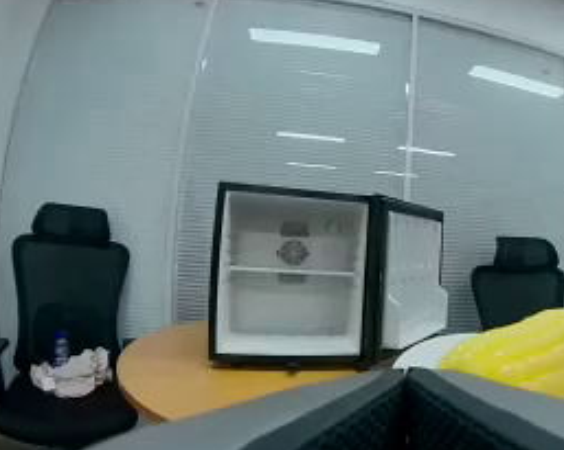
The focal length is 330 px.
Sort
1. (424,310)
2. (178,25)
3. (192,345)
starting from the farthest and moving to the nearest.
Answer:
(178,25) → (192,345) → (424,310)

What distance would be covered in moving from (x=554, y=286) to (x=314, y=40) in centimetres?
167.9

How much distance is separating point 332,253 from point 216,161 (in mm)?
778

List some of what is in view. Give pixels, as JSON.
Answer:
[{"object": "fridge", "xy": [292, 279]}, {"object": "corn", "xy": [521, 350]}]

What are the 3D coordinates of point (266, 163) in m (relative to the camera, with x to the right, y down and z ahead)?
(-0.074, -0.275, 1.527)

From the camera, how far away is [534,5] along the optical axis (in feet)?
4.659

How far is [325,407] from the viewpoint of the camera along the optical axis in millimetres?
86

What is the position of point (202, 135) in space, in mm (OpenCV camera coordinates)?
(-372, -404, 1560)

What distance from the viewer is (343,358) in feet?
2.726

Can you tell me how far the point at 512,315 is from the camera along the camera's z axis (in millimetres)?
1144

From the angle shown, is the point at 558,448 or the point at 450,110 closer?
the point at 558,448

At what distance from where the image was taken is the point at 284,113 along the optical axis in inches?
60.20

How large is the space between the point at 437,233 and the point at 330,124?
0.770 m

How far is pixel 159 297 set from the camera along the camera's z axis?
155.0cm

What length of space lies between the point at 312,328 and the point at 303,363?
200 mm

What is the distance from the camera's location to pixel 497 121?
142.9 cm

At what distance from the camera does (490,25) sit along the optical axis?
57.07 inches

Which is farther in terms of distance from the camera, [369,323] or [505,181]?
[505,181]
